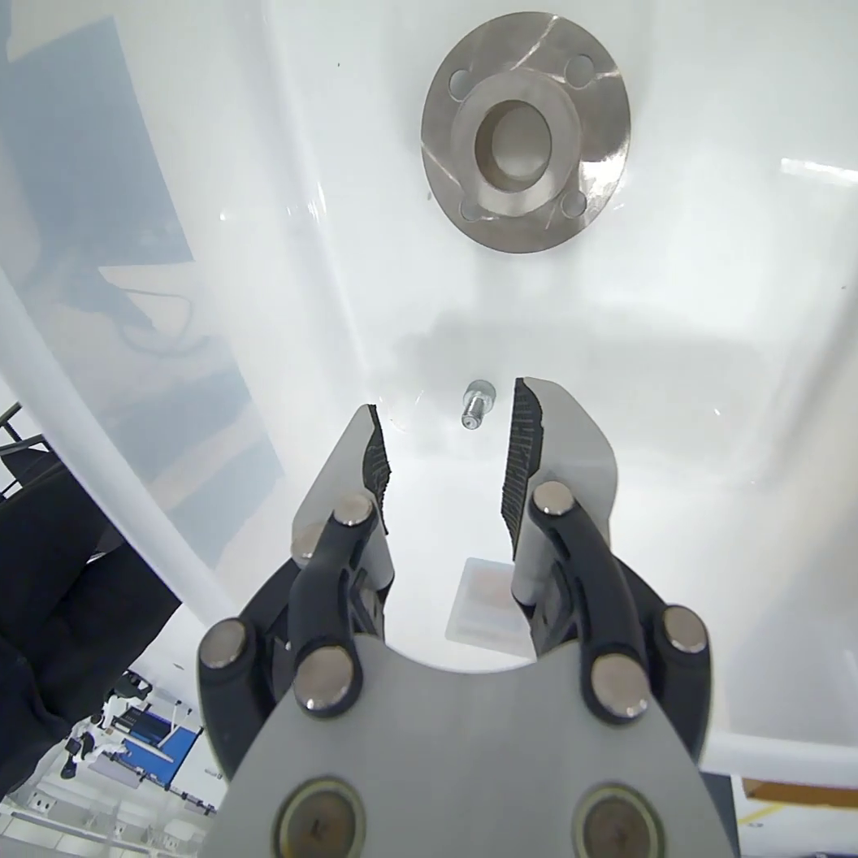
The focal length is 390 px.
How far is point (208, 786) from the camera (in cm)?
362.7
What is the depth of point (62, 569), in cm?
64.3
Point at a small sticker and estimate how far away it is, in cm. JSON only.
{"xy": [484, 602], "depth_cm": 13.6}
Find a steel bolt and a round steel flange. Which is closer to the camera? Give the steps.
Steel bolt: at (474, 402), depth ≈ 16.1 cm
Round steel flange: at (525, 162), depth ≈ 9.6 cm
Depths: 9.6 < 16.1
Closer: round steel flange
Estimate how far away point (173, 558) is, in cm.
9.8
